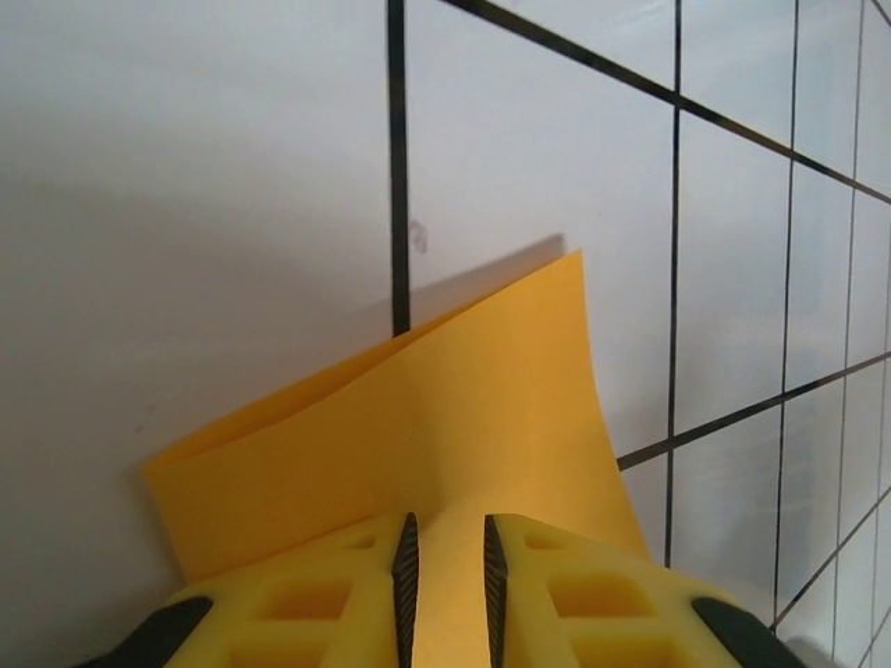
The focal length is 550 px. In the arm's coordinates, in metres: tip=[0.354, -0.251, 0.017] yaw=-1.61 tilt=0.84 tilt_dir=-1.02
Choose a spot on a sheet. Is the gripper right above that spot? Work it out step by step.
Sheet: pixel (460, 404)
Going straight down, the gripper lands at: (420, 524)
Offset right in the picture ≈ 0.009 m
Offset up in the picture ≈ 0.020 m
Picture right, in the arm's axes = (cos(yaw), sin(yaw)) = (cos(-1.61), sin(-1.61)) = (-0.039, -0.999)
Picture up, in the arm's axes = (-sin(yaw), cos(yaw)) = (0.999, -0.039)
Move = offset right * picture right + offset up * picture up = 0.009 * (-0.039, -0.999) + 0.020 * (0.999, -0.039) = (0.020, -0.010) m
New position = tip + move = (0.354, -0.251) + (0.020, -0.010) = (0.374, -0.261) m
Distance to move = sqrt(0.020^2 + (-0.010)^2) = 0.022 m
Lined up (within 0.02 m)? 0.022 >= 0.02, so no
